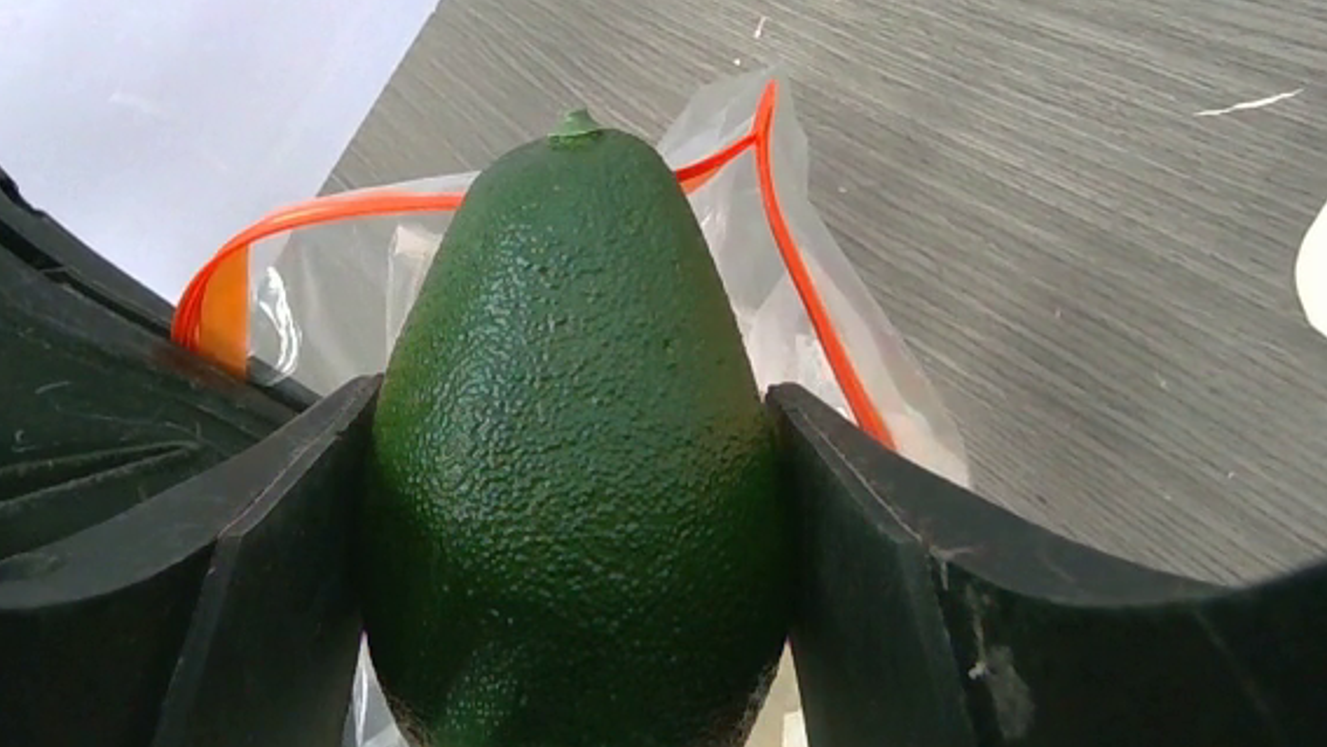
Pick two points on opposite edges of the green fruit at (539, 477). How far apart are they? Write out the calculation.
Physical size ~ 5.3 cm
Edge pixels: (368, 477), (778, 477)
Size in pixels = 778 - 368 = 410 px
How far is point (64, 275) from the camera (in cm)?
15.0
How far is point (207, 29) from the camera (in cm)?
55.0
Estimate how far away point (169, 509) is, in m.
0.09
